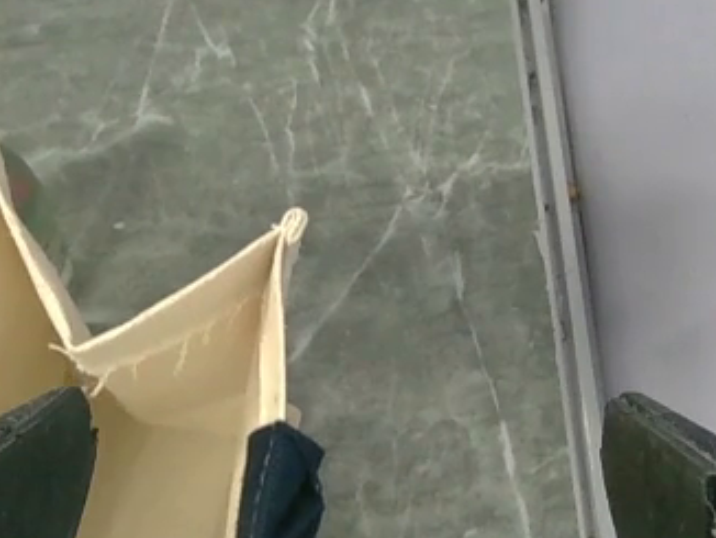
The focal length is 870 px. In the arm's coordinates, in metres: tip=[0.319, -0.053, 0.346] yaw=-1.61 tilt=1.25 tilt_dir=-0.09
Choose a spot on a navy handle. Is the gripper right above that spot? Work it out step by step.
Navy handle: at (282, 514)
Where the gripper would land: (313, 482)
Error right in the image ≈ -0.008 m
Error up in the image ≈ -0.008 m
Image right, in the arm's axes = (cos(yaw), sin(yaw)) = (cos(-1.61), sin(-1.61)) = (-0.039, -0.999)
Image up, in the arm's axes = (-sin(yaw), cos(yaw)) = (0.999, -0.039)
Move = error right · image right + error up · image up = -0.008 · (-0.039, -0.999) + (-0.008) · (0.999, -0.039) = (-0.008, 0.008) m
Target = tip + move = (0.319, -0.053) + (-0.008, 0.008) = (0.311, -0.045) m
Distance to move = √((-0.008)² + 0.008²) = 0.011 m
Lined up (within 0.02 m)? 0.011 < 0.02, so yes
